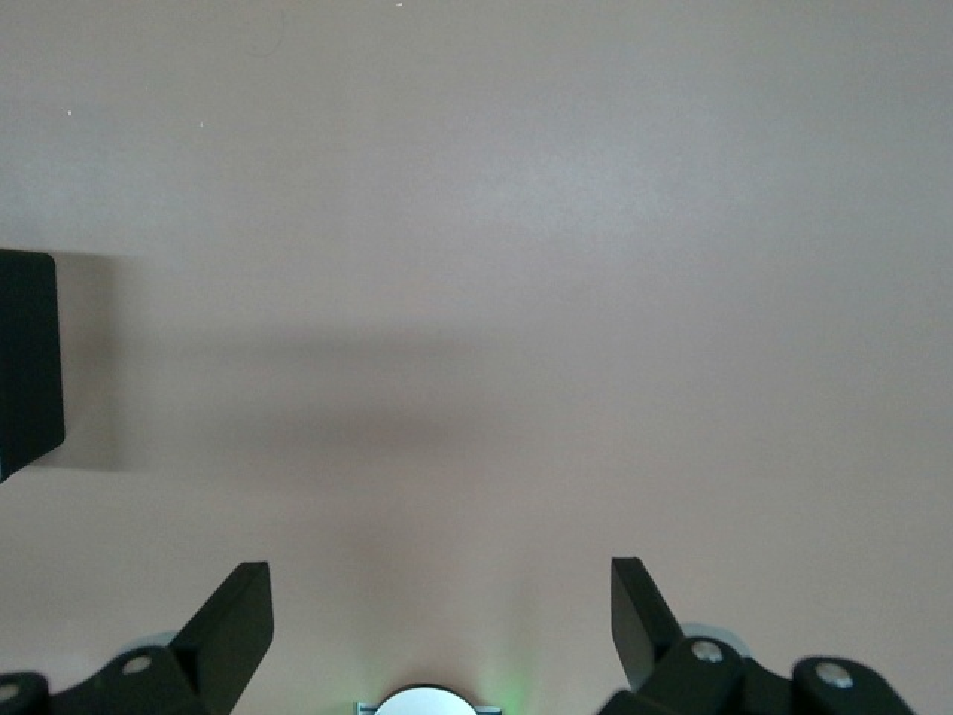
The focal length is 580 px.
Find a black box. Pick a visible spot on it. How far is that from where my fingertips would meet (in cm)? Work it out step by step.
Where the fingertips would meet: at (442, 569), depth ≈ 16.4 cm
Black box: at (32, 383), depth ≈ 60.5 cm
Forward = object depth - fingertip depth = 60.5 - 16.4 = 44.1 cm
Right of the fingertips ≈ -46.5 cm
Down from the fingertips ≈ -3.5 cm
Distance = sqrt(forward^2 + right^2 + down^2) = sqrt(44.1^2 + (-46.5)^2 + (-3.5)^2) = 64.2 cm
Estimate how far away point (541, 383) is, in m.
0.651
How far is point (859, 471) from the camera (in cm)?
66.0
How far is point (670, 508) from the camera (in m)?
0.674
